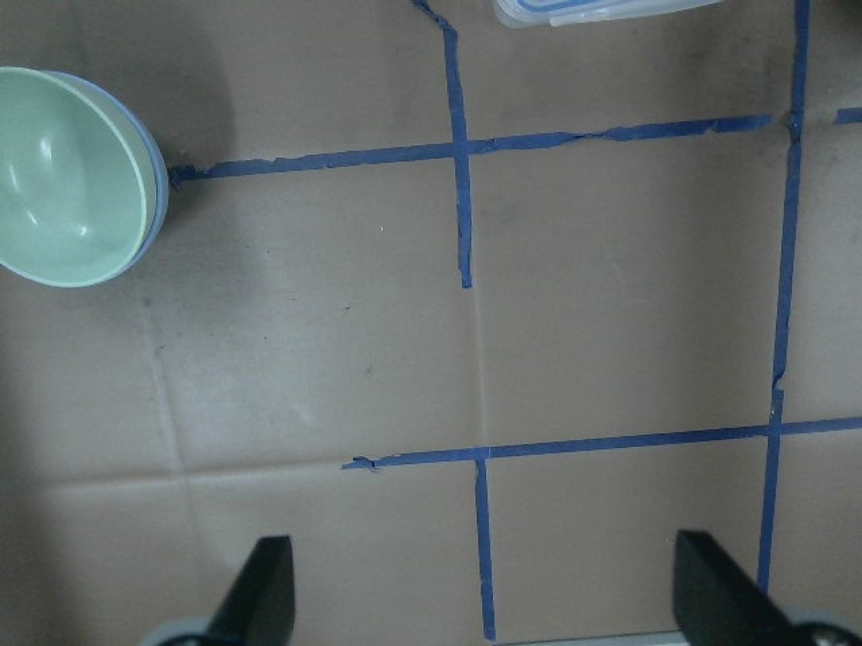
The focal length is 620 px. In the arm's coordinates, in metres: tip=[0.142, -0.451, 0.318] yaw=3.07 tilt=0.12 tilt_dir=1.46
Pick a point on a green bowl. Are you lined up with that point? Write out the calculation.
Green bowl: at (76, 162)
Spot straight below the gripper: (452, 312)
Gap right in the image ≈ -0.262 m
Gap up in the image ≈ 0.113 m
Image right, in the arm's axes = (cos(yaw), sin(yaw)) = (cos(3.07), sin(3.07)) = (-0.997, 0.072)
Image up, in the arm's axes = (-sin(yaw), cos(yaw)) = (-0.072, -0.997)
Move = gap right × image right + gap up × image up = -0.262 × (-0.997, 0.072) + 0.113 × (-0.072, -0.997) = (0.253, -0.132) m
New position = tip + move = (0.142, -0.451) + (0.253, -0.132) = (0.395, -0.583) m
Distance to move = √(0.253² + (-0.132)²) = 0.285 m
Lined up (within 0.02 m)? 0.285 ≥ 0.02, so no
